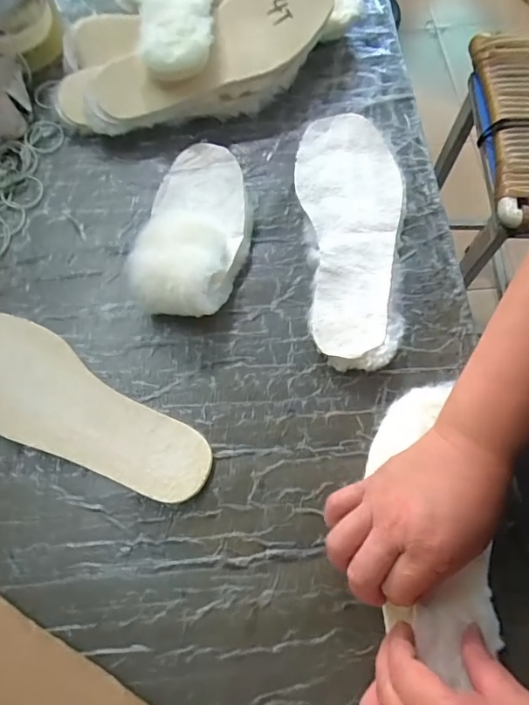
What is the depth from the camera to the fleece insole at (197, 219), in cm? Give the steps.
Edges: (224, 147), (149, 314)
Physical size parallel to the image plane ≈ 16.8 cm
Size in the image = sqrt((224 - 149)^2 + (314 - 147)^2) = 183 px
Focal length ≈ 490 px
Depth = focal length * physical size / size in the image = 490 * 16.8 / 183 = 45.0 cm
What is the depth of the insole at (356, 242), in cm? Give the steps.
Edges: (342, 113), (369, 371)
Physical size parallel to the image plane ≈ 24.1 cm
Size in the image = sqrt((369 - 342)^2 + (371 - 113)^2) = 259 px
Depth = focal length * physical size / size in the image = 490 * 24.1 / 259 = 45.6 cm
